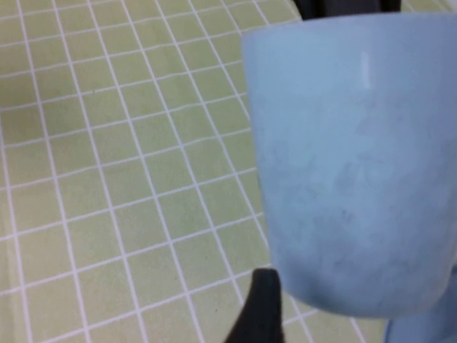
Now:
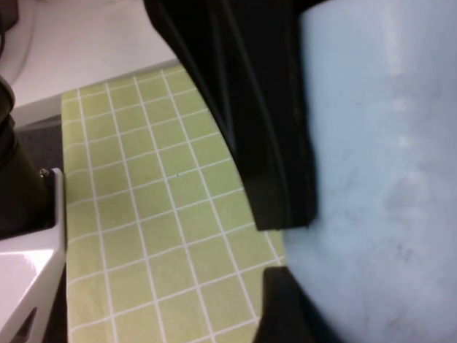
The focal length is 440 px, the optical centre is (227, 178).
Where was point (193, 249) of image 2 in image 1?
[108, 171]
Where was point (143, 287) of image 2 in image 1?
[51, 207]
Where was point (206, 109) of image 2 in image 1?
[129, 23]
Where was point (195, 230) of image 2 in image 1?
[111, 151]
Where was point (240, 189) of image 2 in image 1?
[162, 112]
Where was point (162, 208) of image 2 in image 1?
[75, 126]
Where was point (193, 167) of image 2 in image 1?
[112, 85]
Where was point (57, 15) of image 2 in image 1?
out of view
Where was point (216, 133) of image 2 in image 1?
[139, 50]
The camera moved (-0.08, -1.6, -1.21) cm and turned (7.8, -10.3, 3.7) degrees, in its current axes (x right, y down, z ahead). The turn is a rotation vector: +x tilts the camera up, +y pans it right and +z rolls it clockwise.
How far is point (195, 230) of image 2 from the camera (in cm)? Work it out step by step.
In image 1: (111, 151)
Lens distortion: small
Corrected for the turn = (111, 151) rotated by (-7.8, 10.3, -3.7) degrees = (193, 216)
Parallax in y = 216 - 230 = -14 px
Pixels from centre = 216 - 178 = 38 px
Depth = (focal length * move down - pixels from centre * move ahead) / parallax = (440 * (-1.6) - 38 * (-1.21)) / (-14) = (-704 - (-45.98)) / (-14) = -658.02 / (-14) = 47.0 cm
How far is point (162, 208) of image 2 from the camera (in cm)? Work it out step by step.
In image 1: (75, 126)
Lens distortion: small
Corrected for the turn = (75, 126) rotated by (-7.8, 10.3, -3.7) degrees = (159, 194)
Parallax in y = 194 - 208 = -14 px
Pixels from centre = 194 - 178 = 16 px
Depth = (focal length * move down - pixels from centre * move ahead) / parallax = (440 * (-1.6) - 16 * (-1.21)) / (-14) = (-704 - (-19.36)) / (-14) = -684.64 / (-14) = 48.9 cm
